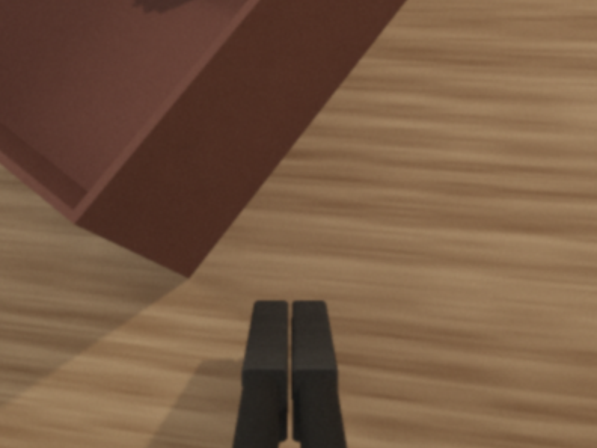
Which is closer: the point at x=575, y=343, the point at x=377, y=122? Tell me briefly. Should be the point at x=575, y=343.
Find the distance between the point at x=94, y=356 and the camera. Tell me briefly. Its depth is about 0.174m.
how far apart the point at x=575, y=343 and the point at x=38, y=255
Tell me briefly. My estimate is 0.178m.
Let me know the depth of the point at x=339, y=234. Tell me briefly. It's about 0.175m away.
